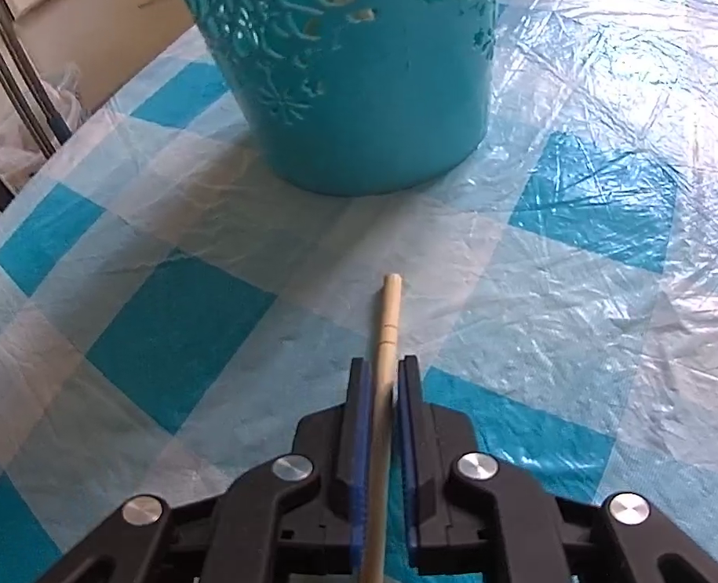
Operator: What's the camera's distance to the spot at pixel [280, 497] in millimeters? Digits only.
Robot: 73
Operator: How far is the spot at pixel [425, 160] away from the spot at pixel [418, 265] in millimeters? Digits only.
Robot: 39
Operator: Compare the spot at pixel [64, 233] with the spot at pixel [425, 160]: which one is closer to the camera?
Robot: spot at pixel [425, 160]
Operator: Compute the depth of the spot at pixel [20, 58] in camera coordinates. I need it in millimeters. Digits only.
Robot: 441
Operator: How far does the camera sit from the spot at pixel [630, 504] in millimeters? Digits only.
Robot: 64
